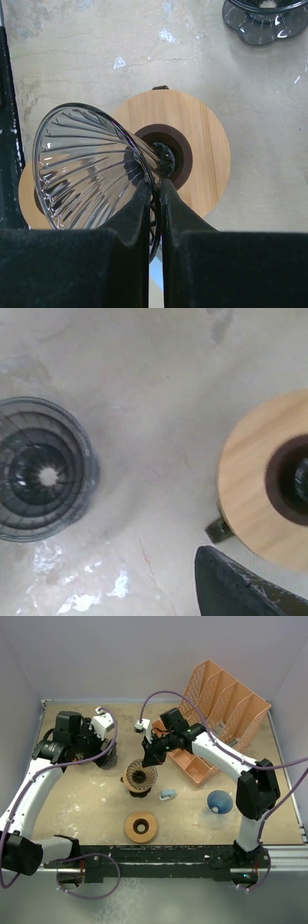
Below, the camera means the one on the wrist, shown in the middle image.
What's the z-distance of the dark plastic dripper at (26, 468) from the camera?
Roughly 35.9cm.
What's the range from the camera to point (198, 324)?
Roughly 39.2cm.
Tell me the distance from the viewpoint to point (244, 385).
Roughly 38.6cm.
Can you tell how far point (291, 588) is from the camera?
Roughly 36.8cm.
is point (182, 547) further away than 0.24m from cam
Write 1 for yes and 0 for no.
1
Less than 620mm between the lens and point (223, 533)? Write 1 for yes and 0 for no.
1
